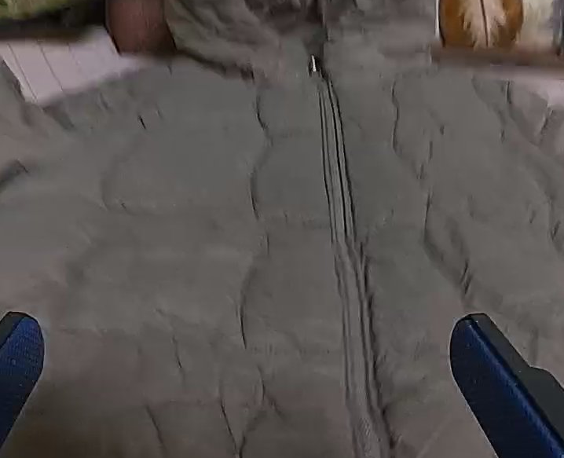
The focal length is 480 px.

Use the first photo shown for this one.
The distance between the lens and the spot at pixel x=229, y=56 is 0.444 meters.
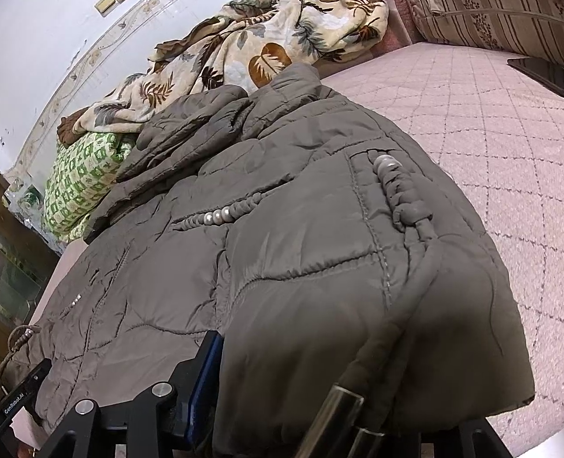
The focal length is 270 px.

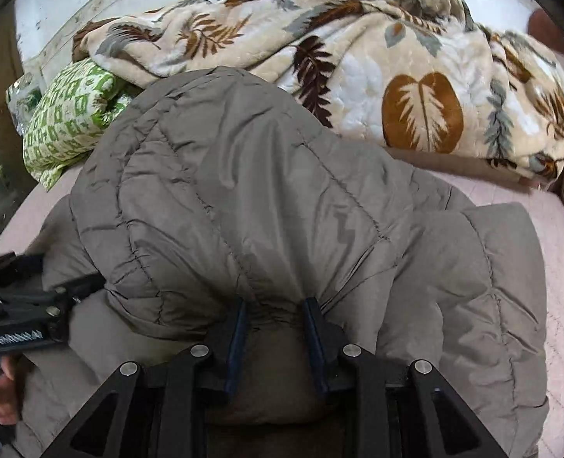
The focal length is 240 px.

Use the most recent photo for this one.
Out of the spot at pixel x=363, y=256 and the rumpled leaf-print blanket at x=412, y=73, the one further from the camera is the rumpled leaf-print blanket at x=412, y=73.
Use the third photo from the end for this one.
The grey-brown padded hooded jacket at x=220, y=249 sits 0.275 meters from the camera.
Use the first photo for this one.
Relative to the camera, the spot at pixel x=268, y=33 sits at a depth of 0.474 meters.
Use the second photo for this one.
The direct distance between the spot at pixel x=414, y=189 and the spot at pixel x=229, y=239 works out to 0.109 meters.
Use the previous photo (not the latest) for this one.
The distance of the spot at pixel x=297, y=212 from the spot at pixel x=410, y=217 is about 0.048 meters.
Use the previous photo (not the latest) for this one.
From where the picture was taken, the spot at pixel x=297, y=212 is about 0.116 meters away.
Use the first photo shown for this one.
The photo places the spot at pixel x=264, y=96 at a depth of 0.410 meters.
